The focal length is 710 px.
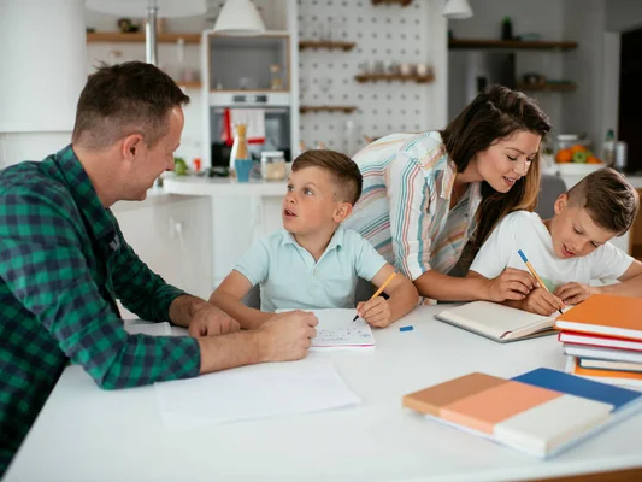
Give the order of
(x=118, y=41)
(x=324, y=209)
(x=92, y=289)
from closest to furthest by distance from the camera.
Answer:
(x=92, y=289) < (x=324, y=209) < (x=118, y=41)

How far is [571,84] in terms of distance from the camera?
743cm

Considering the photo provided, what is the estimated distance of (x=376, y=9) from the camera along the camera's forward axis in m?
6.93

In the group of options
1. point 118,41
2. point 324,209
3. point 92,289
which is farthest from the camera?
point 118,41

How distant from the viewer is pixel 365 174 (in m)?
2.04

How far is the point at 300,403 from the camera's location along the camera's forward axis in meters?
1.02

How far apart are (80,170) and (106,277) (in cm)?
22

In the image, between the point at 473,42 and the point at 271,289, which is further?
the point at 473,42

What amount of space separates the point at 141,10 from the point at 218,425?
3.36 metres

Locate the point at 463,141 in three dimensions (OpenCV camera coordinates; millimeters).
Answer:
(375, -262, 1868)

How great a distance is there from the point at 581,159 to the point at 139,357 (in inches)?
174

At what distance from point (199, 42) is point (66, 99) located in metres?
3.72

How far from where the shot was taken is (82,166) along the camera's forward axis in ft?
4.07

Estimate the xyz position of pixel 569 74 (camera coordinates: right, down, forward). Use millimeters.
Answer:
(2664, -1791, 7592)

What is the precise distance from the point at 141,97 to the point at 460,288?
0.90 meters

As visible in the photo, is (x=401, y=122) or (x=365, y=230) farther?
(x=401, y=122)

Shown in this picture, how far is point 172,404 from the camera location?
3.35 ft

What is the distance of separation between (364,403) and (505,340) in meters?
0.42

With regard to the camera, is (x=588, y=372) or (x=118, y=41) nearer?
(x=588, y=372)

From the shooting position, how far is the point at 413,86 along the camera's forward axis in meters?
7.10

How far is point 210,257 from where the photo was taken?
4.62m

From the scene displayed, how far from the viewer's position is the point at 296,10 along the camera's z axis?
6449 millimetres

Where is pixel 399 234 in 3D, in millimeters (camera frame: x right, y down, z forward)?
(198, -17, 1796)
